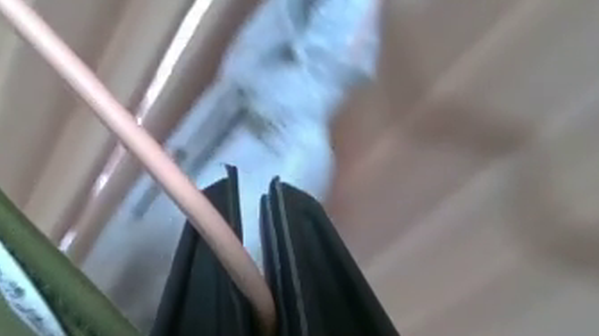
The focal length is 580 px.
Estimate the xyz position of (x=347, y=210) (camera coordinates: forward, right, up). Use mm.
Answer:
(722, 56, -53)

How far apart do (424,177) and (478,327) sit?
0.699 ft

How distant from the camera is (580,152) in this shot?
59.4 centimetres

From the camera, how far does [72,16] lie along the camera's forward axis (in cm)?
72.4

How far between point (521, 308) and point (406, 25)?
34.9 cm

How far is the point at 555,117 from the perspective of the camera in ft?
1.928

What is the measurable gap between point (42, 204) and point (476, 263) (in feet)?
2.248

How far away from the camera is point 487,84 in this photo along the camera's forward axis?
0.595 meters

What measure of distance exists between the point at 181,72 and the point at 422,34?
0.294 m

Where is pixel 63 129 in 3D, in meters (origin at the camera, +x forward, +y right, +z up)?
(0.842, -0.356, 0.059)

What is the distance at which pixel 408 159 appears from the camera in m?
0.663

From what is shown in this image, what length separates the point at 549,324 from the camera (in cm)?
69.1

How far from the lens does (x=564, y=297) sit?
668 mm

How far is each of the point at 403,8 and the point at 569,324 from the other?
1.300ft

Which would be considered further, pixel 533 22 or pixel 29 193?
pixel 29 193

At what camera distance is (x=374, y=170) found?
68.3 cm

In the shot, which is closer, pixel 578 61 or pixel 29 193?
pixel 578 61

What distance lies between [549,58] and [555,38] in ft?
0.059

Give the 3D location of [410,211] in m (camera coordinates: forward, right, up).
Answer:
(0.692, 0.124, -0.052)

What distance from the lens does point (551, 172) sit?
0.612m
